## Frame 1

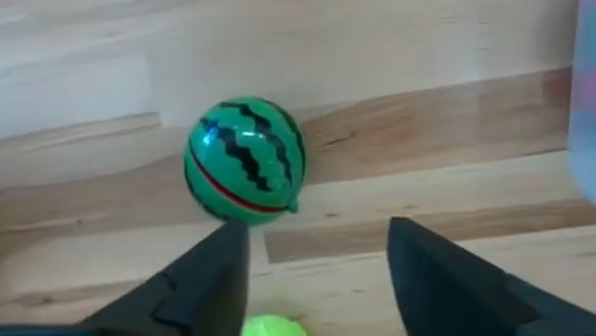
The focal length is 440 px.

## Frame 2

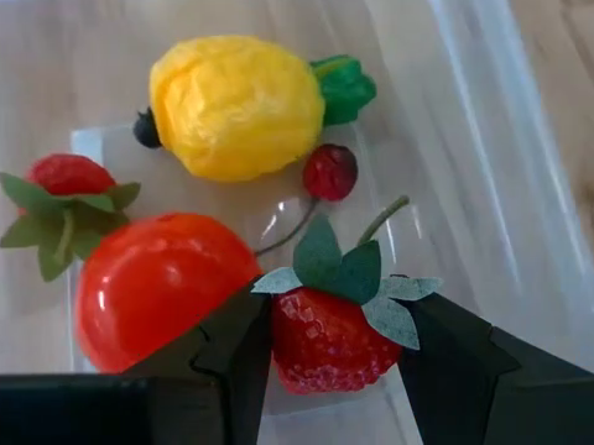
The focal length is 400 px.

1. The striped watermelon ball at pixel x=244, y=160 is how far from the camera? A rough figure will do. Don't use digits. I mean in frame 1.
twenty centimetres
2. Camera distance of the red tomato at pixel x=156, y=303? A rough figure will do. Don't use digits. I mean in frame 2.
ten centimetres
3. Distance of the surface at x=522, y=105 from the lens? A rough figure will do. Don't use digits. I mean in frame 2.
eighteen centimetres
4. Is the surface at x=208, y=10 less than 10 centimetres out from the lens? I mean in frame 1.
no
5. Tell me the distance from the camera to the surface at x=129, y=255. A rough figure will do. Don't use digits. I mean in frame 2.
ten centimetres
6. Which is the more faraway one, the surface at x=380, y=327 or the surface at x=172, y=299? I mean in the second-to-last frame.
the surface at x=380, y=327
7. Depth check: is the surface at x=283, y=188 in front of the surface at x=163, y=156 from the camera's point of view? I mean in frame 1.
yes
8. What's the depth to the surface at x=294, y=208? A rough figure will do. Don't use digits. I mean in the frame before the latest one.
twenty-five centimetres
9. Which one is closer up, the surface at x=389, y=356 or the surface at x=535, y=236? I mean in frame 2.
the surface at x=389, y=356
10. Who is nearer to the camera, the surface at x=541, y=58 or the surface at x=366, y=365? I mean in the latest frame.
the surface at x=366, y=365
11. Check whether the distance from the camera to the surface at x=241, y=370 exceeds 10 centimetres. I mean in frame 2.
no
